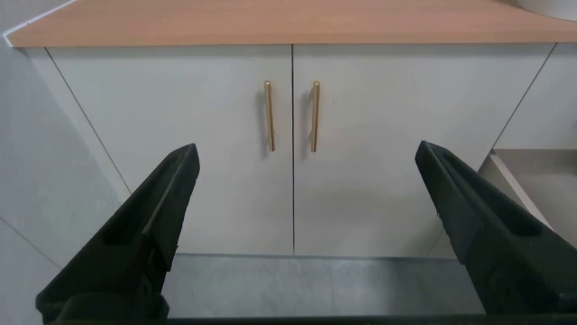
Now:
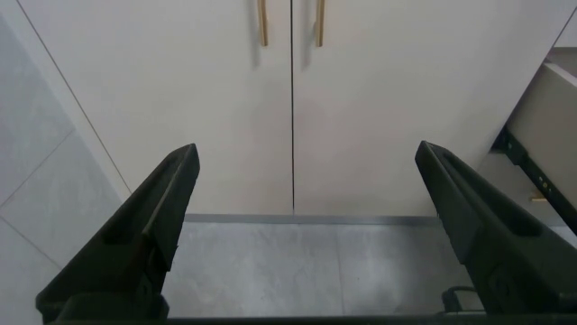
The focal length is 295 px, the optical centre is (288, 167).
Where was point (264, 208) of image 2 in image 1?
[269, 250]
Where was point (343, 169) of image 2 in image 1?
[335, 224]
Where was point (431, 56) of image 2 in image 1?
[402, 153]
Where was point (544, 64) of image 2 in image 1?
[490, 154]
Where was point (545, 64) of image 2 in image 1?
[491, 155]
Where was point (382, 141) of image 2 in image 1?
[366, 205]
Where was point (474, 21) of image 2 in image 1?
[433, 132]
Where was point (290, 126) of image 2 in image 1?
[291, 195]
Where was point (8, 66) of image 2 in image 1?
[75, 162]
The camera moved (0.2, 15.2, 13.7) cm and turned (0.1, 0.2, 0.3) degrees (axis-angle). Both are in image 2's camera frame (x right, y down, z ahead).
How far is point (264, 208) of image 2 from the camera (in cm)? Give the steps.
Match in image 1: (269, 250)
Lens distortion: small
With the camera's turn undone = (269, 250) rotated by (-0.1, -0.2, -0.3) degrees = (268, 251)
Parallax in y = 251 - 208 = 43 px
Pixels from centre = 251 - 167 = 84 px
Depth = (focal length * move down - pixels from centre * move ahead) / parallax = (295 * 15.2 - 84 * 13.7) / 43 = (4484 - 1150.8) / 43 = 3333.2 / 43 = 77.5 cm
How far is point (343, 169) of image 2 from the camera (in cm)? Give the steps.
Match in image 1: (335, 224)
Lens distortion: small
With the camera's turn undone = (335, 224) rotated by (-0.1, -0.2, -0.3) degrees = (334, 224)
Parallax in y = 224 - 169 = 55 px
Pixels from centre = 224 - 167 = 57 px
Depth = (focal length * move down - pixels from centre * move ahead) / parallax = (295 * 15.2 - 57 * 13.7) / 55 = (4484 - 780.9) / 55 = 3703.1 / 55 = 67.3 cm
